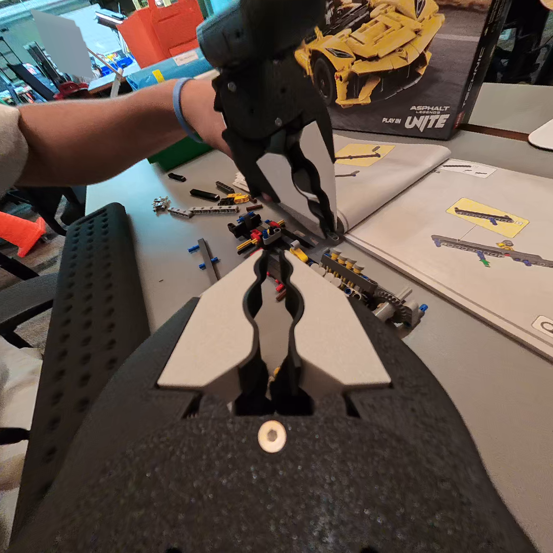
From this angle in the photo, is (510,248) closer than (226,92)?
No

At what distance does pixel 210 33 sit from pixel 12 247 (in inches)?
120.81

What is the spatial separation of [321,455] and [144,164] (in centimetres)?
70.8

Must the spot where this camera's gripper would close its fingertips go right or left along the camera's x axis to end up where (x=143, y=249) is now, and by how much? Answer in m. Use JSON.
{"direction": "left", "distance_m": 0.192}

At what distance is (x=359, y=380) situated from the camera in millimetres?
64

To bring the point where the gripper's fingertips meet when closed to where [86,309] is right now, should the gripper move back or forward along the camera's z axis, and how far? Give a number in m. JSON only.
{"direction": "forward", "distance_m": 0.099}

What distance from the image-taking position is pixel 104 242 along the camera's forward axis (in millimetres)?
334

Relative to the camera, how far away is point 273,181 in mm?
211

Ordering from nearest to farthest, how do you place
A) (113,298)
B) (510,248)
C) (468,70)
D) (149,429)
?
(149,429), (510,248), (113,298), (468,70)

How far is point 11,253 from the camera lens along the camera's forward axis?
200.1 cm

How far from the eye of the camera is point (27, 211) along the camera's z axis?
8.418ft

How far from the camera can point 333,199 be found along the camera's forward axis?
9.09 inches

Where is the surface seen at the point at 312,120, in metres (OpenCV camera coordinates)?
(0.032, -0.137, 0.205)

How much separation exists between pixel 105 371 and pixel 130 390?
175 mm

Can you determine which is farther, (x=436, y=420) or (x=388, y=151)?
(x=388, y=151)

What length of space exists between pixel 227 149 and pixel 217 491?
26.4 centimetres

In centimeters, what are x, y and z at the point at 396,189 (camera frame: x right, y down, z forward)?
(13.9, -10.1, 26.9)

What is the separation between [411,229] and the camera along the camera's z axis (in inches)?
9.44

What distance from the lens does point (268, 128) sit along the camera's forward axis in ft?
0.630

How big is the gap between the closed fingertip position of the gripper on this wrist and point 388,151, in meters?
0.298

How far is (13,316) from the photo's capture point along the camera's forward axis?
1.128ft

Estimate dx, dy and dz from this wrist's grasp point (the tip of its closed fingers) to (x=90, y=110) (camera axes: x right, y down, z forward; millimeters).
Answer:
(-212, -175, 113)

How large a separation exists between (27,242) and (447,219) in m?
2.813

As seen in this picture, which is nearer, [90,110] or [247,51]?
[247,51]

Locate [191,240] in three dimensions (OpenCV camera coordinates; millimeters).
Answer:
(-119, -50, 324)

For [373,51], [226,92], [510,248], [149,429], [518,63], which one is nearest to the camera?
[149,429]

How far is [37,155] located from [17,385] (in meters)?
0.269
